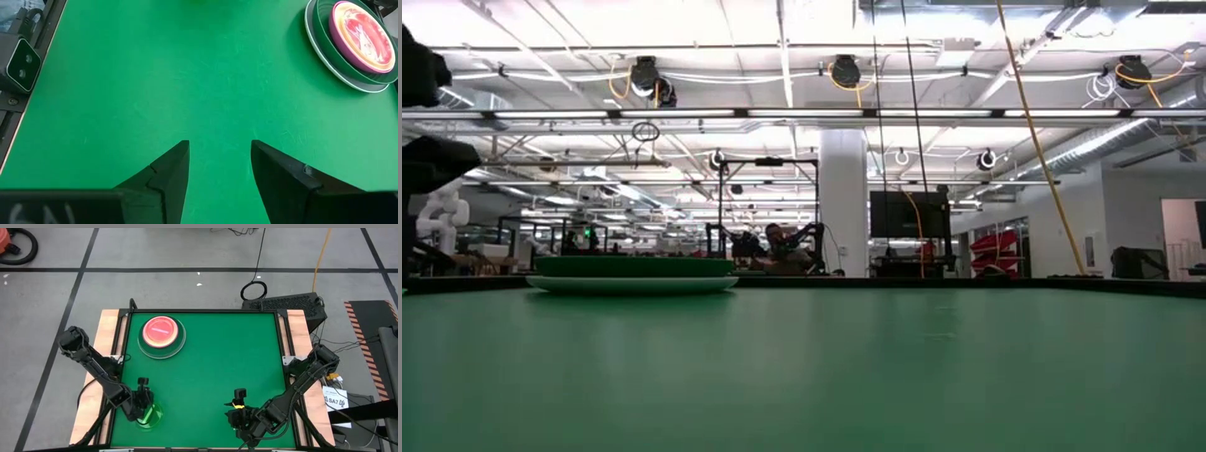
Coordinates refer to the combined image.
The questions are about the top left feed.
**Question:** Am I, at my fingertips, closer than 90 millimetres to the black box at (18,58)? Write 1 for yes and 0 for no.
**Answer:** 0

